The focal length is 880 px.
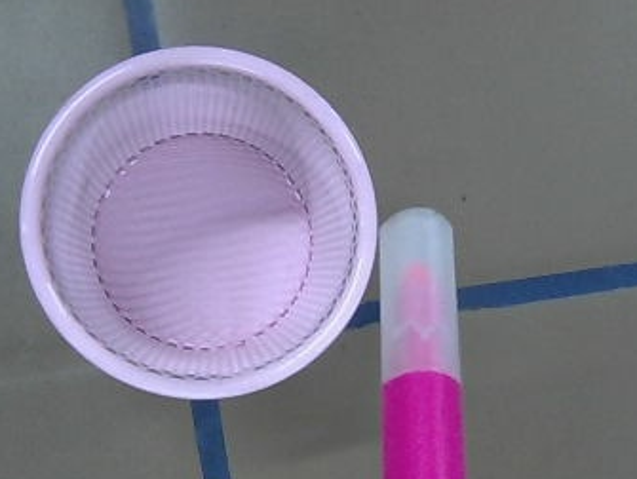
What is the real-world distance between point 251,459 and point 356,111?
0.14 m

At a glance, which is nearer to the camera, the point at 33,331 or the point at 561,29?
the point at 33,331

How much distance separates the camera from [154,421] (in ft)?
1.05

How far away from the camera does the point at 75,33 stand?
1.060 feet

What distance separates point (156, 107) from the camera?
0.27 m

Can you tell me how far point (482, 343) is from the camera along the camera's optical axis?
336 mm

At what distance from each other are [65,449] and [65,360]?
32 mm

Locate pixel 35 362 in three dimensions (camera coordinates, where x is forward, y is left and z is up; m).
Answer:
(0.316, 0.100, -0.044)

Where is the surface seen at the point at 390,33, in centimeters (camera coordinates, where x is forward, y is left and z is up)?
(33.7, -2.7, 7.7)

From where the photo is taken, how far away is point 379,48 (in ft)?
1.10

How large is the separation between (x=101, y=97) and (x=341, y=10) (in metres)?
0.13

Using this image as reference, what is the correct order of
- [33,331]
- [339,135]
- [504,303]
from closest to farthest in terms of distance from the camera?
[339,135] → [33,331] → [504,303]

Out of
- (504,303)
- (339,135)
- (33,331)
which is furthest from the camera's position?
(504,303)

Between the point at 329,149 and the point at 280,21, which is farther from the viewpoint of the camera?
the point at 280,21

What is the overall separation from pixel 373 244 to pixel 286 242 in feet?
0.30

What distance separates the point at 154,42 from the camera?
32.6 cm

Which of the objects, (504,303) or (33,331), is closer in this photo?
(33,331)

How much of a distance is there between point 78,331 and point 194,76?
0.244 feet

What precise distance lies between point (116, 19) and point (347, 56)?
0.272 feet

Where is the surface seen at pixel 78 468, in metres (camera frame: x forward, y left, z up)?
(0.316, 0.086, -0.082)

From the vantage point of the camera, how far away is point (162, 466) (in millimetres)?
319

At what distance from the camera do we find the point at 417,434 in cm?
15.9

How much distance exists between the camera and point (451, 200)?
0.34m
